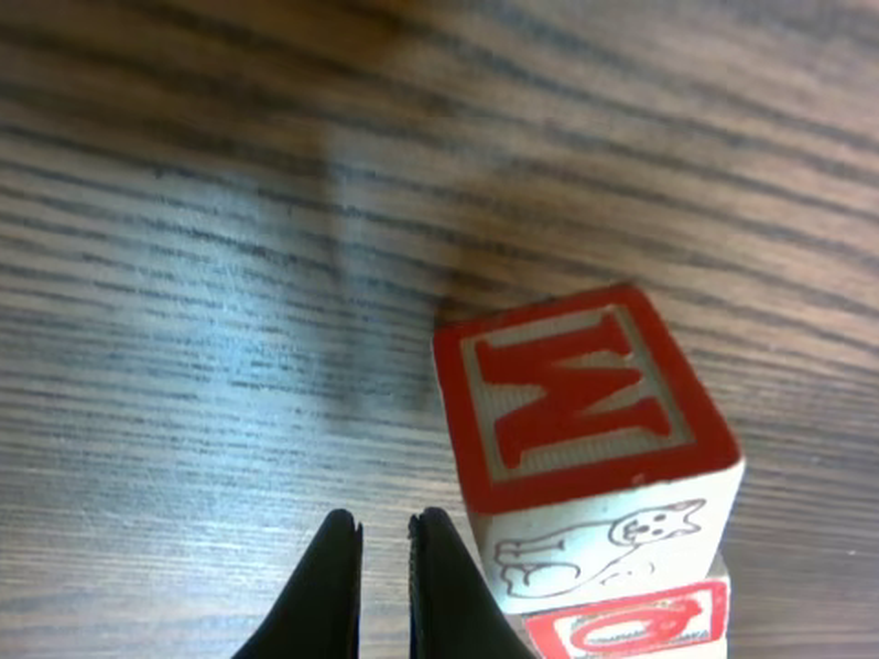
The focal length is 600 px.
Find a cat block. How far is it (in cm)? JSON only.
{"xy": [601, 465], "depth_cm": 6.5}
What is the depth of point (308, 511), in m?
0.120
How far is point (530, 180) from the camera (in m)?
0.070
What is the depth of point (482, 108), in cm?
6.4
